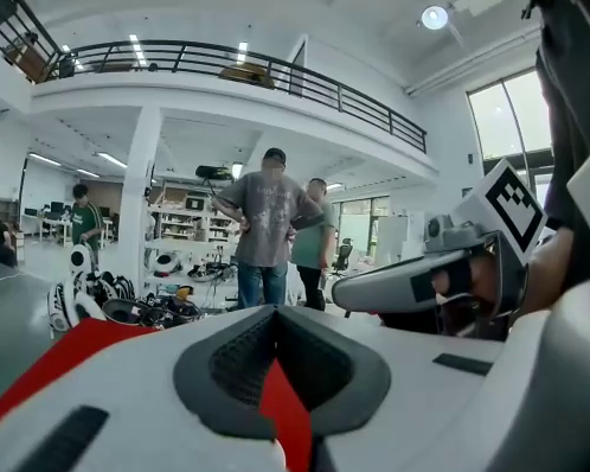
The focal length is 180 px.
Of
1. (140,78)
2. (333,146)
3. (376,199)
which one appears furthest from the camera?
(376,199)

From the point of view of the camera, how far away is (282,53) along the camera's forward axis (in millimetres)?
3136

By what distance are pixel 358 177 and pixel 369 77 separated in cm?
251.1

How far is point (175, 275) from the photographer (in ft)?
6.222

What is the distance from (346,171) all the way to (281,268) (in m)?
3.694

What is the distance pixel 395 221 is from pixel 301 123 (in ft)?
10.988

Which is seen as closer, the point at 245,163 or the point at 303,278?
the point at 303,278

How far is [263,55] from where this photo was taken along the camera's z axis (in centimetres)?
191.8

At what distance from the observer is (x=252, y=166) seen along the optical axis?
13.303ft

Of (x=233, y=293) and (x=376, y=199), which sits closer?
(x=233, y=293)

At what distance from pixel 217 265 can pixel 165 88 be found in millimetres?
2333

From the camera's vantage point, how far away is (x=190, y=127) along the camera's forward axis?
239.0cm

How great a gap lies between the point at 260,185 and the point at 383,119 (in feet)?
11.339

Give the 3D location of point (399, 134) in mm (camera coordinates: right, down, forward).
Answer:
(2319, -2115, 3262)

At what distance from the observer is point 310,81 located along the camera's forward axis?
2.328 metres

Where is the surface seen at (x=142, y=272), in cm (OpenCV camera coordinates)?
(-178.2, 47.6, 168.1)

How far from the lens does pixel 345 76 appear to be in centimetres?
277.2

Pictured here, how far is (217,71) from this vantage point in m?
1.920

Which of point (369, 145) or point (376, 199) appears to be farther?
point (376, 199)

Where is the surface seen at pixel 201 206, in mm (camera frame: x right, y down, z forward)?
(-1136, -345, 1986)

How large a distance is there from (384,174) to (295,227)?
158.77 inches

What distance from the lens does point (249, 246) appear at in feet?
3.807

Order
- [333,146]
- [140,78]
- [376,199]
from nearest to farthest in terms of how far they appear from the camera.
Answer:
1. [140,78]
2. [333,146]
3. [376,199]
